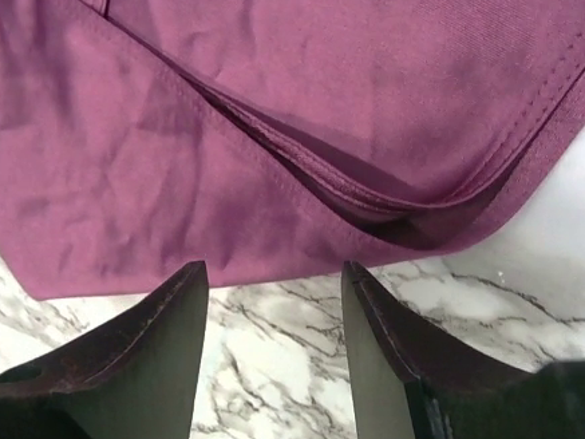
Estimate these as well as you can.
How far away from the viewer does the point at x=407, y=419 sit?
about 6.7 cm

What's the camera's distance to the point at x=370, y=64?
about 15.9 cm

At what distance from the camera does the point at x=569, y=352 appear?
about 16.3 cm

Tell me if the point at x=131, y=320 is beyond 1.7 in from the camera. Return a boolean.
true

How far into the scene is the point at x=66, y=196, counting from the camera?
about 23.7 cm

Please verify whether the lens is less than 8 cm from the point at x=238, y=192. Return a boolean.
false

